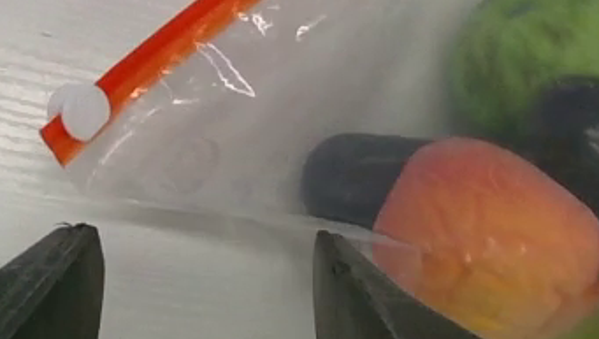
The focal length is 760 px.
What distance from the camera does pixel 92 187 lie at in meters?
0.277

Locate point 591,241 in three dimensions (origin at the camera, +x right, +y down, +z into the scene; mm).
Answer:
(75, 19, 206)

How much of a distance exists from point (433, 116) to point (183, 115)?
0.104 meters

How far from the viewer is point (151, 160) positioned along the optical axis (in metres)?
0.283

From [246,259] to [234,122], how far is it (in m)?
0.053

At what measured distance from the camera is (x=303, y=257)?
301 mm

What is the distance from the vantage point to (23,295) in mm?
105

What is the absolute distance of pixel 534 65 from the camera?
0.259 meters

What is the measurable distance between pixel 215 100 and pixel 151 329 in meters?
0.090

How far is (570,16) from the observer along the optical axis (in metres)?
0.265

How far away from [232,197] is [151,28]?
72 mm

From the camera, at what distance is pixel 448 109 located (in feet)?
1.043

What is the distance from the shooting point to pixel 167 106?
0.284 metres

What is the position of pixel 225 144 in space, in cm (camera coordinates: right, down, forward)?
(-2.9, -1.0, 29.3)

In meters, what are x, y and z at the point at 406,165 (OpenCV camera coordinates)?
(0.029, -0.001, 0.216)

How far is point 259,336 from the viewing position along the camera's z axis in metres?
0.294
